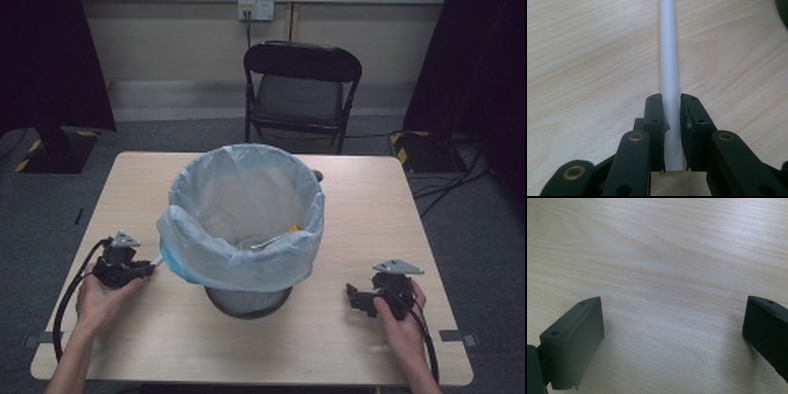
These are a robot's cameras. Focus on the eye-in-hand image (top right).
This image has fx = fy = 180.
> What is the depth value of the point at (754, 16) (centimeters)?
15.1 centimeters.
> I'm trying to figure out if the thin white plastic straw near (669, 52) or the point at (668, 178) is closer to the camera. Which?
The point at (668, 178).
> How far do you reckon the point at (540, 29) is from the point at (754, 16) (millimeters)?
175 millimeters.
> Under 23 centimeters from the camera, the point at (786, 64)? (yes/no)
Yes.
